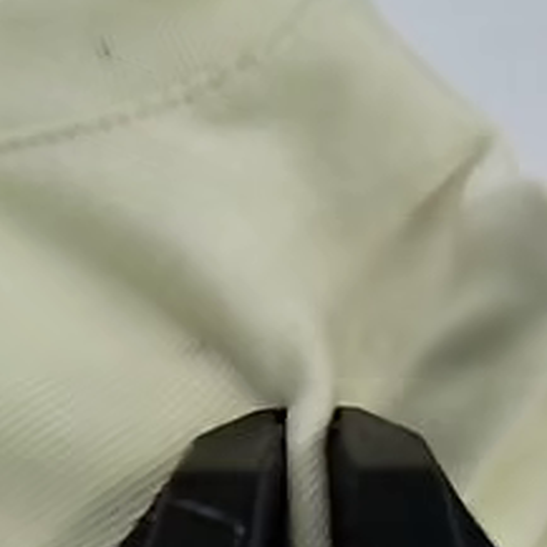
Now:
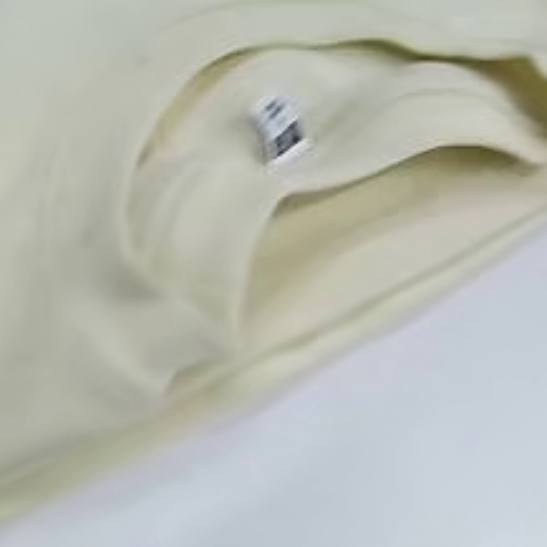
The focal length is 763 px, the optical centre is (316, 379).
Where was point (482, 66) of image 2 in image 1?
moved
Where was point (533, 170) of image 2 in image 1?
moved
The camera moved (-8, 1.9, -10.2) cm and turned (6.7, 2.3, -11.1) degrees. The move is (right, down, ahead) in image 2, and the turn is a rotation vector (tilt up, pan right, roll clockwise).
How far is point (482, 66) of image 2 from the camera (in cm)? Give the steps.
In image 1: it moved, so can't triangulate
Depth ≈ 24.3 cm
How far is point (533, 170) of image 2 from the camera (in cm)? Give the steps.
In image 1: it moved, so can't triangulate
Depth ≈ 23.9 cm
